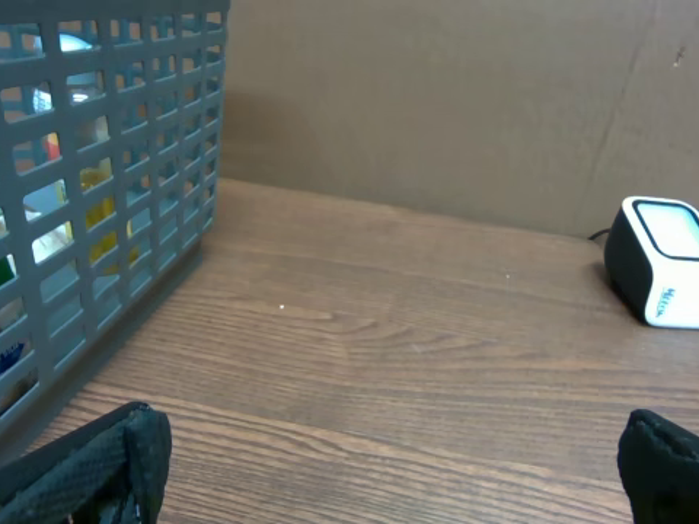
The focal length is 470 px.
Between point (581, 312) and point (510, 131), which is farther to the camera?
point (510, 131)

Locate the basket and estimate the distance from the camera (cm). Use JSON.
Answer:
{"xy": [141, 173], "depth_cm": 32.3}

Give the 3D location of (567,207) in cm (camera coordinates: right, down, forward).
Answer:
(28.0, -7.0, 58.6)

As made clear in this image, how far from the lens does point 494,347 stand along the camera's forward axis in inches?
15.26

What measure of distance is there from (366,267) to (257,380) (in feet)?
0.608

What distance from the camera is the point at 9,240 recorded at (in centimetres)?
22.3

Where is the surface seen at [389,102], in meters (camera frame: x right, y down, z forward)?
(0.050, -0.197, 0.583)

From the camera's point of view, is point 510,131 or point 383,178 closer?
point 510,131

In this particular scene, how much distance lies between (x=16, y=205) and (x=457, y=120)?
47.2 cm

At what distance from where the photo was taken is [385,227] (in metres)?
0.567

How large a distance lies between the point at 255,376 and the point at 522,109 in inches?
16.89

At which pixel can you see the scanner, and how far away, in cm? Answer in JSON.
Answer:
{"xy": [670, 262], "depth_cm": 41.3}

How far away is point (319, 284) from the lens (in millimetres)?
450

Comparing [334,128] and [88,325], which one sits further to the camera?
[334,128]

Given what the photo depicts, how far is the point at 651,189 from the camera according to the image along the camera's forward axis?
0.549 m

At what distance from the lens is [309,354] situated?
364mm

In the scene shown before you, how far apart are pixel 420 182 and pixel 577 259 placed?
21.9 cm

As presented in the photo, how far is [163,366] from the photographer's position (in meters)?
0.343

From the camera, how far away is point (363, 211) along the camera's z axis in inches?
23.82
